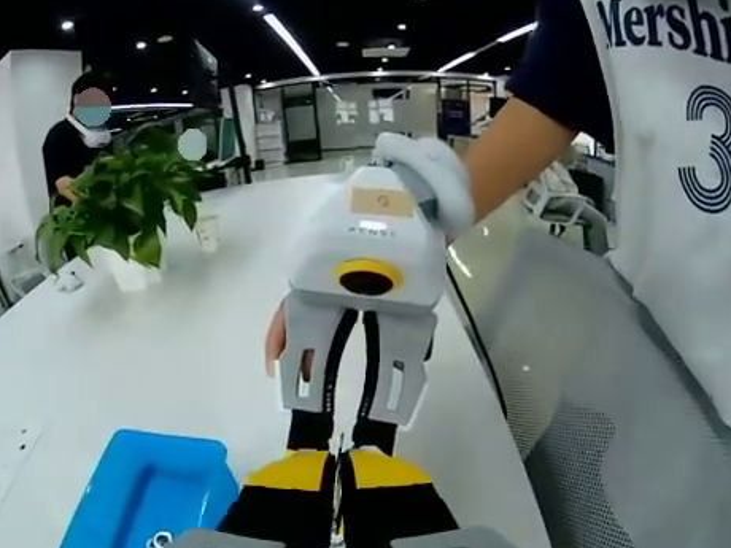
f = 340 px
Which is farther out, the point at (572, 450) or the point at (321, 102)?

point at (321, 102)

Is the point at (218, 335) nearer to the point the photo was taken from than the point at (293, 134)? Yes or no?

yes

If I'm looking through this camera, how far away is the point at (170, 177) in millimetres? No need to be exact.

546

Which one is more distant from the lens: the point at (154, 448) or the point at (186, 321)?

point at (186, 321)

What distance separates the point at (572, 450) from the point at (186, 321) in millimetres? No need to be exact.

558

